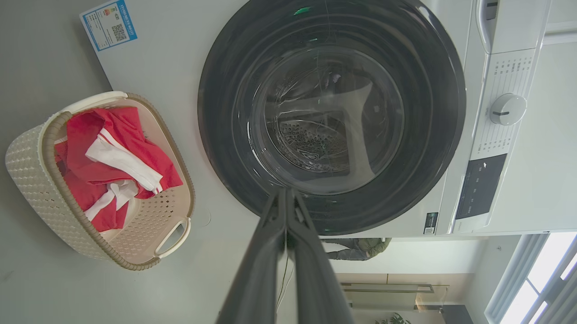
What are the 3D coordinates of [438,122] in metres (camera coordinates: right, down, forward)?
(0.210, -0.053, 0.308)

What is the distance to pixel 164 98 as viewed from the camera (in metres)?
0.350

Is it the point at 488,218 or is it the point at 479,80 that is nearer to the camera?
the point at 479,80

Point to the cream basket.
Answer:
(31, 157)

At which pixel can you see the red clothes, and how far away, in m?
(116, 152), 0.296 m

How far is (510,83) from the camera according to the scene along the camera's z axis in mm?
283

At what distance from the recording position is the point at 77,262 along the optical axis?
14.89 inches

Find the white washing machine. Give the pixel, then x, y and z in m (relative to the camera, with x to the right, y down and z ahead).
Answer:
[180,59], at (-0.158, -0.146, 0.318)

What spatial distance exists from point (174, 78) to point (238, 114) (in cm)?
10.8

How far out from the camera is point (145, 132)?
0.349 meters

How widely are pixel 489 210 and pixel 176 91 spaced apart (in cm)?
58.7

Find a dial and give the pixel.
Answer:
(506,109)

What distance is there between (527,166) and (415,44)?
0.294 meters

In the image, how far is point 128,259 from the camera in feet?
1.138

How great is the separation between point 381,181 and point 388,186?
0.045ft

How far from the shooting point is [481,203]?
0.392m

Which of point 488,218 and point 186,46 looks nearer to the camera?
point 186,46

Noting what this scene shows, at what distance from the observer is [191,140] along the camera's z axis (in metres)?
0.394

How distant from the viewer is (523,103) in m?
0.288

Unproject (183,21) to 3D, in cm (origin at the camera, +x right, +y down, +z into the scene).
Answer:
(-14.2, -18.7, 29.2)

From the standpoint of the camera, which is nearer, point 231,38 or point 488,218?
point 231,38
